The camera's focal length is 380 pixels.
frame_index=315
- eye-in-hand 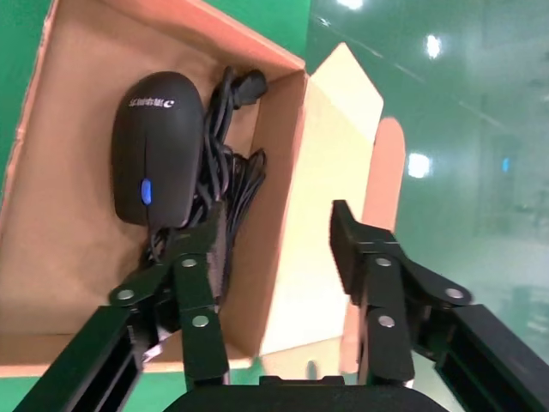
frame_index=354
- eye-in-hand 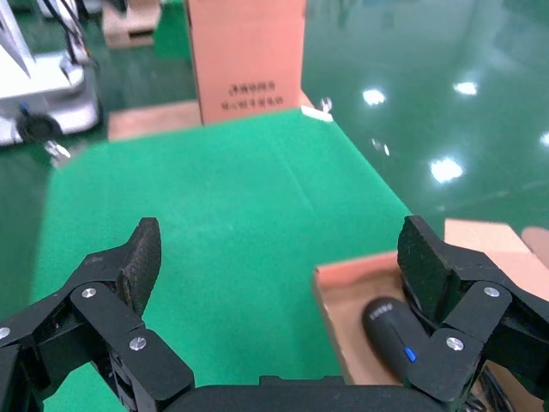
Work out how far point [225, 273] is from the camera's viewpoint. Point [225, 273] sits about 46.9 cm away.
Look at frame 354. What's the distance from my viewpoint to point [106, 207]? Maybe 55.0 cm.
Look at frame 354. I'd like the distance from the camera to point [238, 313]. I'd estimate 43.0 cm.
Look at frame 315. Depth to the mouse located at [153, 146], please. It's roughly 20.1 cm from the lens.
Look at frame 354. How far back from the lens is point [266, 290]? 45.2 cm or so.
